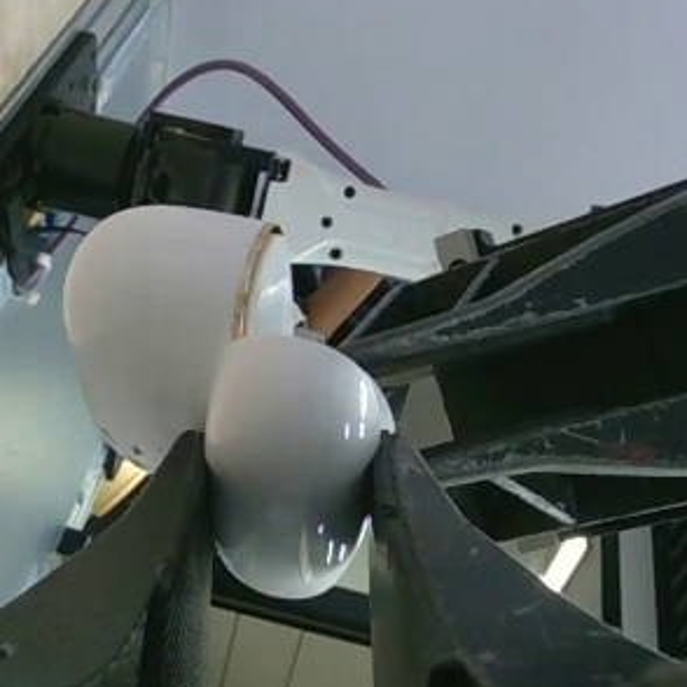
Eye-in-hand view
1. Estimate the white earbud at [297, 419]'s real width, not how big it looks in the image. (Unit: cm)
2.2 centimetres.
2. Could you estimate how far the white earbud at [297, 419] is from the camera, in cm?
12.2 centimetres.
